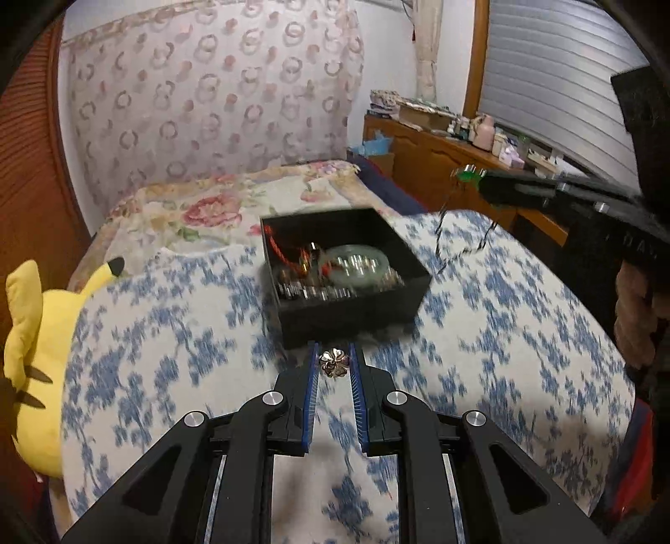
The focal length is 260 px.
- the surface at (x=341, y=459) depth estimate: 14.7 cm
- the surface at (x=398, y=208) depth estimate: 102.2 cm
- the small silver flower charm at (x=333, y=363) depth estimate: 12.5 cm
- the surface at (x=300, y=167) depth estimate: 127.5 cm
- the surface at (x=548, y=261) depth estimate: 108.0 cm
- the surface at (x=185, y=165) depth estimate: 154.7 cm
